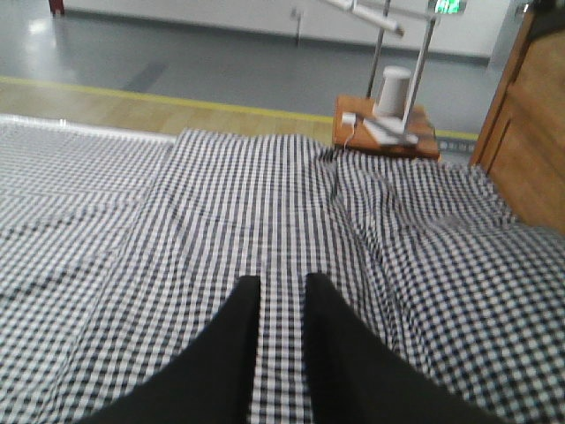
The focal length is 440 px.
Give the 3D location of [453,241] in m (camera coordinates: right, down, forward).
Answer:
(0.355, 0.087, 0.920)

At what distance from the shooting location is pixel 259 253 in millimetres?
929

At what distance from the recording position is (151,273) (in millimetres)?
859

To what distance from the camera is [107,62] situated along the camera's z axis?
3587 millimetres

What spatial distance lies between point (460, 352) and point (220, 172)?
2.449ft

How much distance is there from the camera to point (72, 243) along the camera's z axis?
3.329 feet

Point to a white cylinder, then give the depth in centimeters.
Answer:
(395,91), 178.2 centimeters

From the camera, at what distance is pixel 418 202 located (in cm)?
125.4

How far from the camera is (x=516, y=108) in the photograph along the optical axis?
4.166ft

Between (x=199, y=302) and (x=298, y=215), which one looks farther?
(x=298, y=215)

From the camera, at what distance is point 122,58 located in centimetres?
369.6

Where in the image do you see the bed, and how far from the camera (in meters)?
[248, 203], 1.084 meters

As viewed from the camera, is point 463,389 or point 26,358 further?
point 26,358

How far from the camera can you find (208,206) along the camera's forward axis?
1070 millimetres

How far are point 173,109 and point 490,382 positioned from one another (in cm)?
262.4

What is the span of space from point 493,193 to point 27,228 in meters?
1.262

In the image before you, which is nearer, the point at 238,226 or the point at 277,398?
the point at 277,398

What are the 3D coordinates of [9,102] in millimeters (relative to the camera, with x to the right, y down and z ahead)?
(-1769, -633, 2809)

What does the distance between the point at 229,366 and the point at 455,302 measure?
0.805 m
